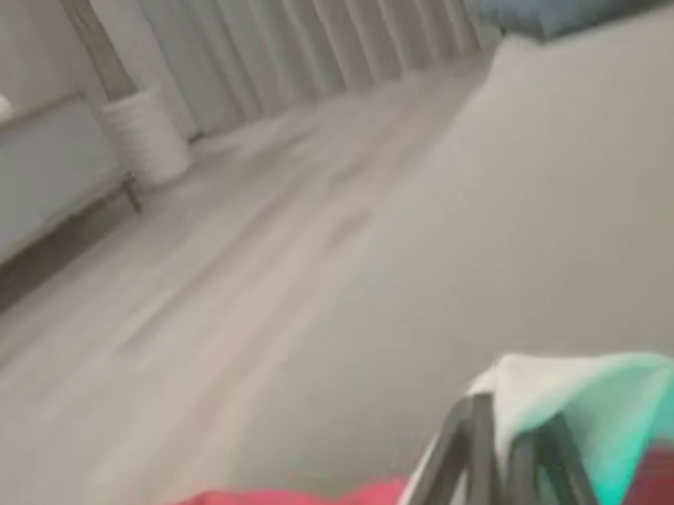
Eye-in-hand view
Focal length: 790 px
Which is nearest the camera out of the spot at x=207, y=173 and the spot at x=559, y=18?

spot at x=559, y=18

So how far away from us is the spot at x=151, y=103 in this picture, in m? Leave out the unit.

3.53

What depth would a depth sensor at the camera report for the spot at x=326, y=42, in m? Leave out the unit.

3.90

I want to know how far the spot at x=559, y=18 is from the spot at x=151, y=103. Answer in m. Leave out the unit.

2.40

